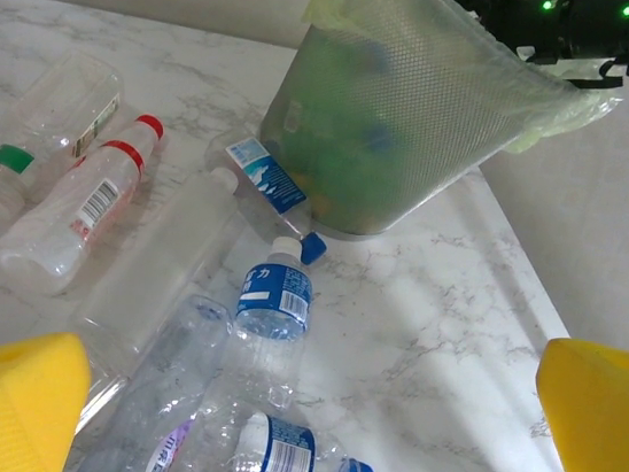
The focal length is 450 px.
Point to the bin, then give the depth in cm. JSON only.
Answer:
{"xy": [402, 118], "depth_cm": 37.2}

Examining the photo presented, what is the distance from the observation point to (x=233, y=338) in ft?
1.359

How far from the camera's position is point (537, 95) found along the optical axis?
0.322m

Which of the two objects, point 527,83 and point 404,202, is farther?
point 404,202

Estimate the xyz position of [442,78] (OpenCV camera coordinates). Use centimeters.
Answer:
(9.5, -11.7, 33.1)

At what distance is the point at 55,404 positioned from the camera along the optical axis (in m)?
0.084

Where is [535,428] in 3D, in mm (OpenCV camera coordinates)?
(266, 232, 549)

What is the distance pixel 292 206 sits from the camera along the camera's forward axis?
17.79 inches

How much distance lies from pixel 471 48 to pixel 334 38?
0.124 m

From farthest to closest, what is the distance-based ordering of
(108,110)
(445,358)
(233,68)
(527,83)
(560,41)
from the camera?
(233,68)
(445,358)
(108,110)
(560,41)
(527,83)

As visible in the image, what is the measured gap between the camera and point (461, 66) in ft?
1.035

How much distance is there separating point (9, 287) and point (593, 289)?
767 mm

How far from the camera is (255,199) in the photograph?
0.452 metres

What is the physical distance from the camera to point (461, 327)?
22.40 inches

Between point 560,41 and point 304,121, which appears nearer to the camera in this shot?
point 560,41

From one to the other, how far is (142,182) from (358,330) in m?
0.271

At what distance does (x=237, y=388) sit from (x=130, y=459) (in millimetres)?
117

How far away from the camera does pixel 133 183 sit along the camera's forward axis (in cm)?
39.5
